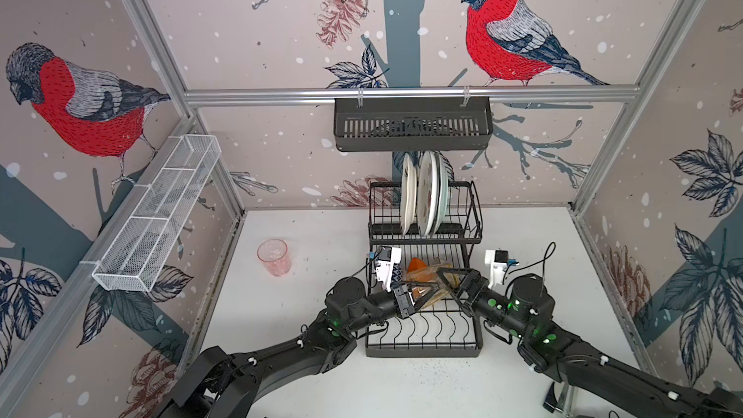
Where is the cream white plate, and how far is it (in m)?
(408, 201), 0.762 m
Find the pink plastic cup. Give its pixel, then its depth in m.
(276, 260), 0.993 m
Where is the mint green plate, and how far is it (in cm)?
(431, 201), 75.3 cm
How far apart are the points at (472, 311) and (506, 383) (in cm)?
28.6
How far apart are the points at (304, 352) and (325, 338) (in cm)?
6.8
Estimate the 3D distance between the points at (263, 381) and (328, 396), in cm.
42.0
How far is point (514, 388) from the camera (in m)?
0.856
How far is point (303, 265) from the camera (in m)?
1.077
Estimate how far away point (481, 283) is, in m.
0.690
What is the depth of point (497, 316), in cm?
67.6
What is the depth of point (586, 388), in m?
0.561
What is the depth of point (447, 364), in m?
0.887
